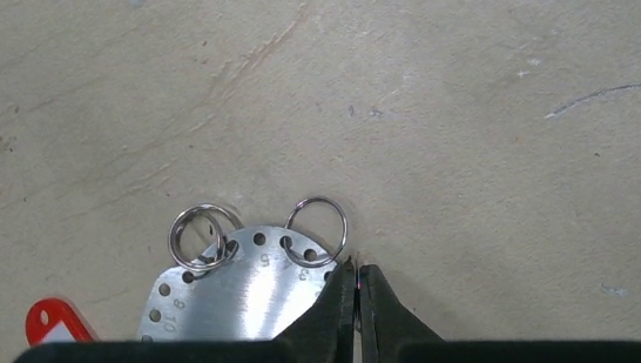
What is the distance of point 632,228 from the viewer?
143 mm

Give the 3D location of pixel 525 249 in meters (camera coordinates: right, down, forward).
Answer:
(0.063, 0.021, 0.152)

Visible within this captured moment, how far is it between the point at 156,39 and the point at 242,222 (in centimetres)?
7.3

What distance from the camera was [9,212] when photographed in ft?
0.671

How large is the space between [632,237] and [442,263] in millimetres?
57

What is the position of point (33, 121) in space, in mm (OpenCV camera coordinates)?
(-108, -23, 201)

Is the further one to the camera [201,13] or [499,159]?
[201,13]

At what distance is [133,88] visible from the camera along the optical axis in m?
0.189

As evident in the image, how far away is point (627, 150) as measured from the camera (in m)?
0.144

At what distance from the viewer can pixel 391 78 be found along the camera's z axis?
16.3 centimetres

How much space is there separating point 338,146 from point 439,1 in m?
0.057

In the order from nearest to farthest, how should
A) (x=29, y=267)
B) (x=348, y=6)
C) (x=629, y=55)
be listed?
(x=629, y=55), (x=348, y=6), (x=29, y=267)

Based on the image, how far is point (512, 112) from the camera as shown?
15.3 cm

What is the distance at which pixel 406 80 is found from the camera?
0.162 m

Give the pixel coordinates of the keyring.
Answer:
(238, 297)

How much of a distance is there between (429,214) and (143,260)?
10.3 centimetres

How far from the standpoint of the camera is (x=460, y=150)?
157 mm

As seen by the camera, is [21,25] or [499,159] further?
[21,25]
